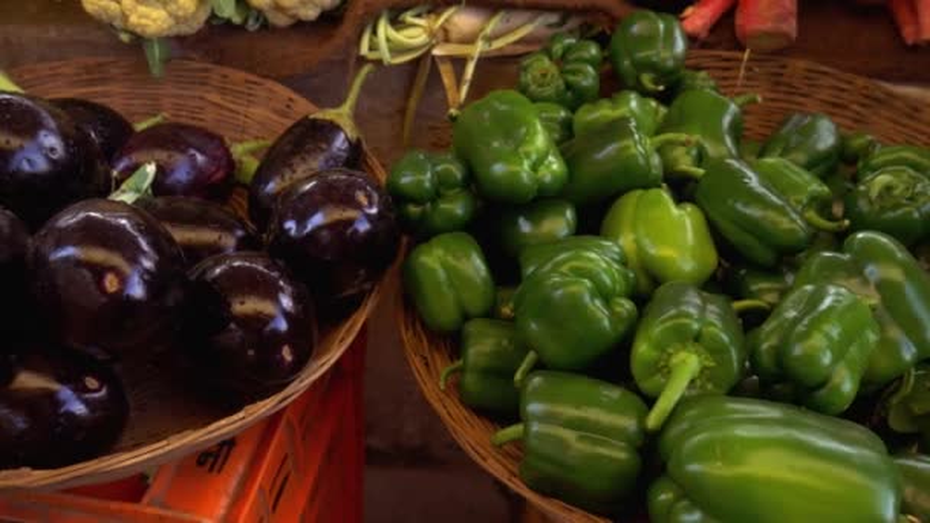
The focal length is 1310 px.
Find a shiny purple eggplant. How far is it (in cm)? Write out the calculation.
Location: (248, 324)
Edges: (233, 253), (262, 393)
Span in pixels = sqrt((262 - 233)^2 + (393 - 253)^2) = 143 px
Physical span: about 9.3 cm
Depth = focal length * physical span / span in pixels = 1310 * 9.3 / 143 = 85.2 cm
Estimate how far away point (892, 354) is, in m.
0.888
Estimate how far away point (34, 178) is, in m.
0.854
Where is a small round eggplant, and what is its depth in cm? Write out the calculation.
Location: (308, 152)
Edges: (250, 207), (370, 71)
Span in pixels = sqrt((370 - 250)^2 + (207 - 71)^2) = 181 px
Physical span: about 14.0 cm
Depth = focal length * physical span / span in pixels = 1310 * 14.0 / 181 = 101.3 cm
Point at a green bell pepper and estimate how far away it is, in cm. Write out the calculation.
Location: (686, 347)
Edges: (646, 427), (715, 294)
Span in pixels = sqrt((715 - 646)^2 + (427 - 294)^2) = 150 px
Physical span: about 9.7 cm
Depth = focal length * physical span / span in pixels = 1310 * 9.7 / 150 = 84.7 cm
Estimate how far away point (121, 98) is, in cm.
118.8
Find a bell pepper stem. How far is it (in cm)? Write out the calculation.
Location: (673, 389)
Edges: (649, 430), (693, 354)
Span in pixels = sqrt((693 - 649)^2 + (430 - 354)^2) = 88 px
Physical span: about 5.5 cm
Depth = focal length * physical span / span in pixels = 1310 * 5.5 / 88 = 81.9 cm
